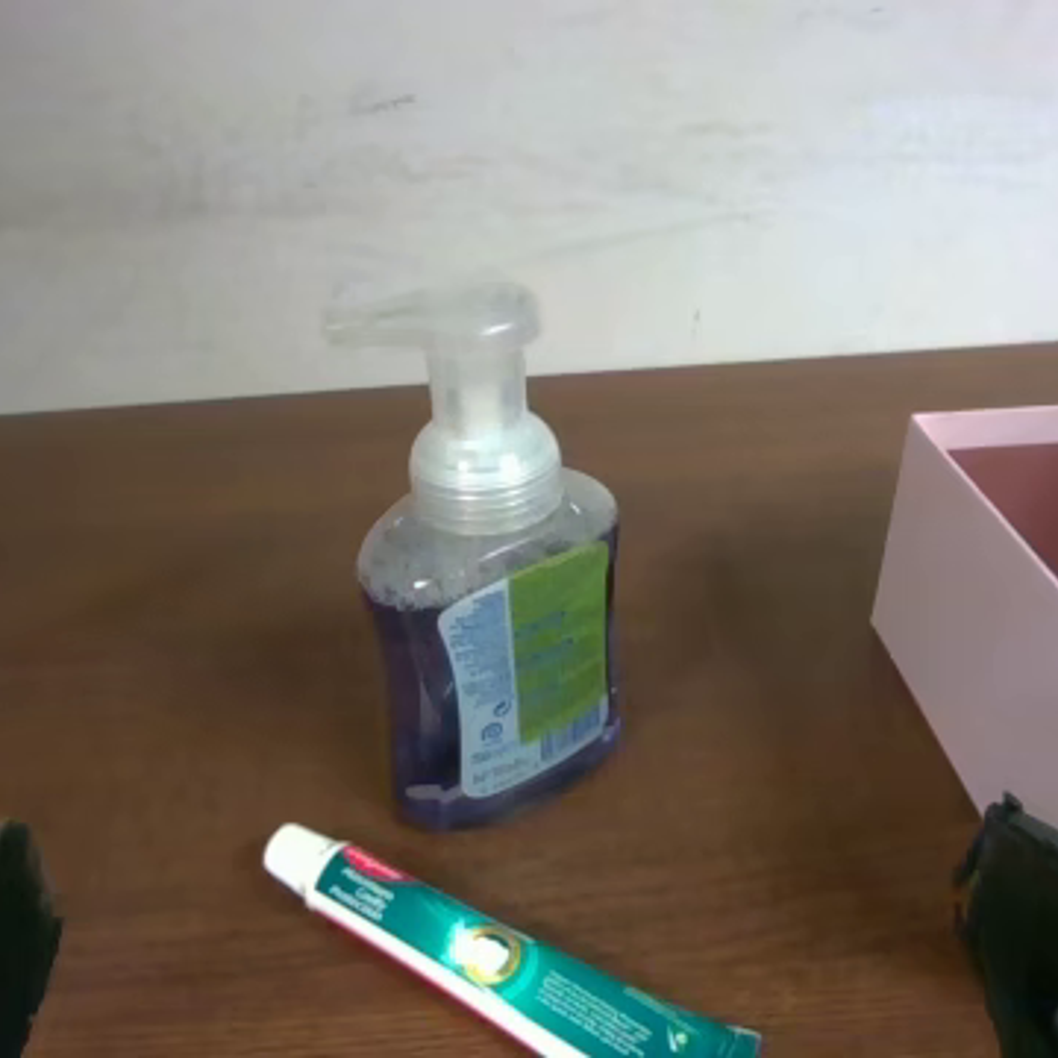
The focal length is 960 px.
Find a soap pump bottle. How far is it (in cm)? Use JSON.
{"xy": [492, 548], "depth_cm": 25.6}
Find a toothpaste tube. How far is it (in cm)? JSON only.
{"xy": [556, 1003], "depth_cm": 24.0}
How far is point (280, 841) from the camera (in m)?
0.286
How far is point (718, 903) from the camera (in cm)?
28.0
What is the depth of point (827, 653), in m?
0.371
